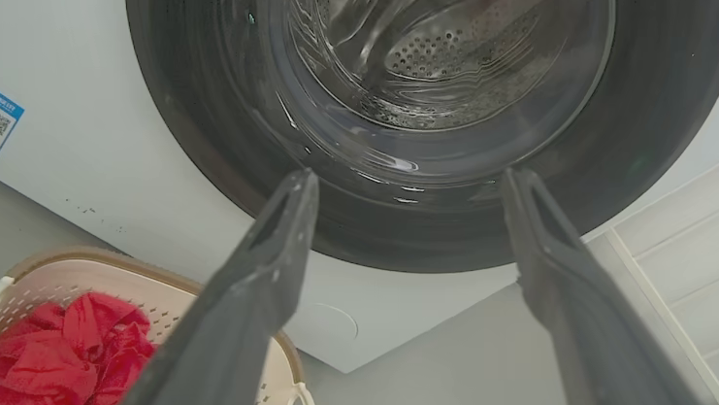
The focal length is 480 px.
The scene depth at the point at column 78, row 31 is 44.3 centimeters.
The scene depth at the point at column 551, row 16 is 40.5 centimeters.
The scene depth at the point at column 547, row 57 is 43.4 centimeters.
